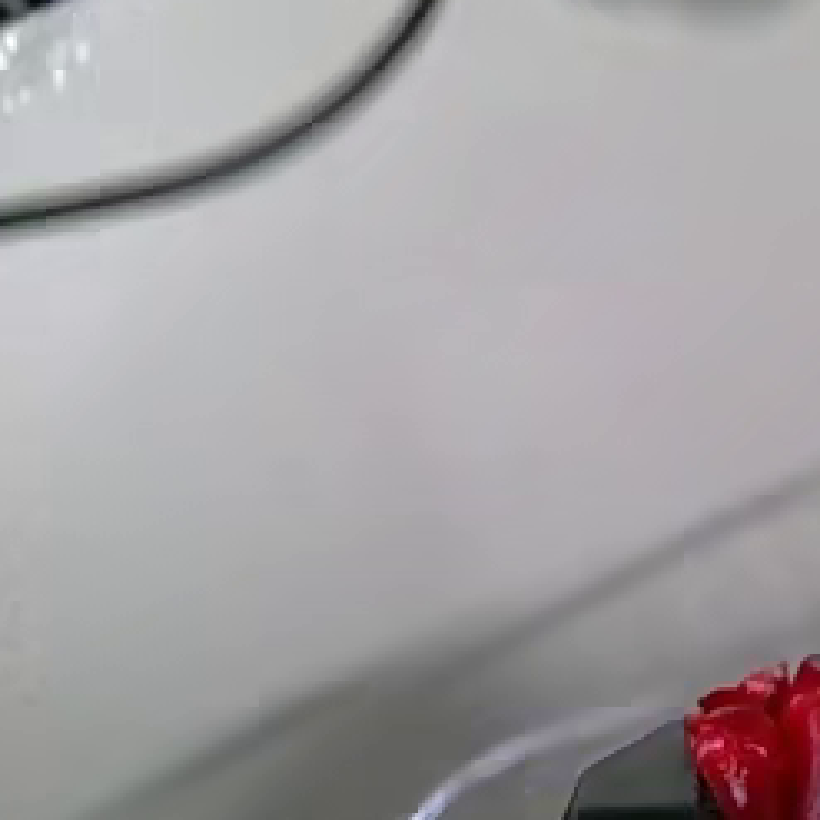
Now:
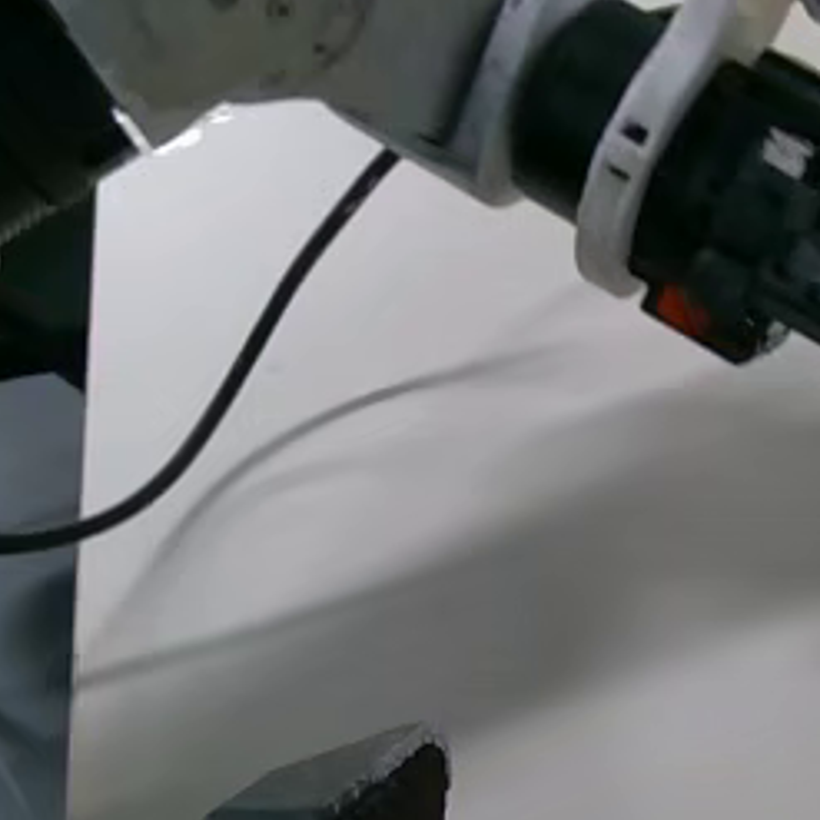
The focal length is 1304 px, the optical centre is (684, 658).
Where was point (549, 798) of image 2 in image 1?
[424, 661]
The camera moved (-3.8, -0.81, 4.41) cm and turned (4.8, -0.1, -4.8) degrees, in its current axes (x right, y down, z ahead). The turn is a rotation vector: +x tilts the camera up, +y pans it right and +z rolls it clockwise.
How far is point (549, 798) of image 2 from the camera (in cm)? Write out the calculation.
In image 1: (424, 661)
Lens distortion: small
With the camera's turn undone = (424, 661) rotated by (-4.8, 0.1, 4.8) degrees = (422, 749)
Shift in x = 422 - 549 = -127 px
Pixels from centre = 422 - 684 = -262 px
Depth = (focal length * move right - pixels from centre * move ahead) / shift = (1304 * (-3.8) - (-262) * 4.41) / (-127) = (-4955.2 - (-1155.42)) / (-127) = -3799.78 / (-127) = 29.9 cm
